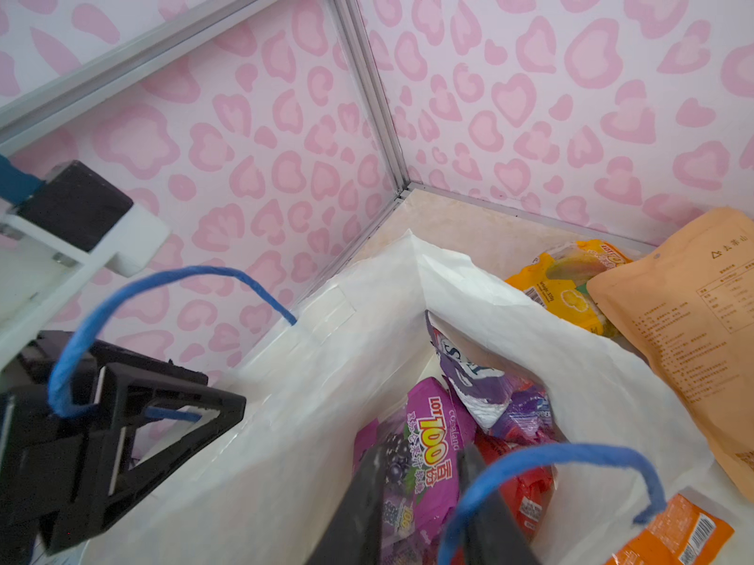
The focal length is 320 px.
Taken left-right from the claw, the red packet located at [522, 488] is located 0.102 m to the right.
Only counting the approach direction, the red packet located at [522, 488] is forward of the fingertip plane by 0.126 m.
Measured at the fingertips, my distance to the yellow packet located at [566, 288] is 0.386 m.
The gripper's vertical error to the red packet located at [522, 488], expressed in its own frame, is 0.214 m down.
